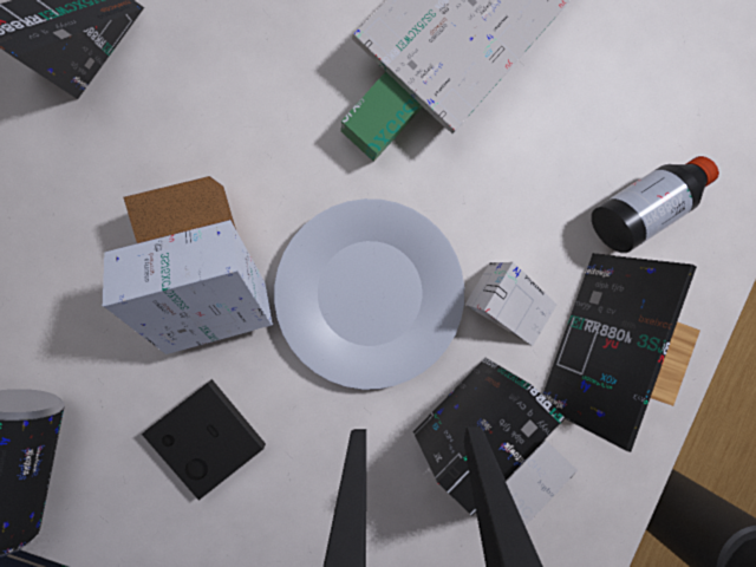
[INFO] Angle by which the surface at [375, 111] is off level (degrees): 0°
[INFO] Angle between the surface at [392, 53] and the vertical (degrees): 82°
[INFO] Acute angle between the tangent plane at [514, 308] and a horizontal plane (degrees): 35°
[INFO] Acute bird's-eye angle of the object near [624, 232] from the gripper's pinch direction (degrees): 32°
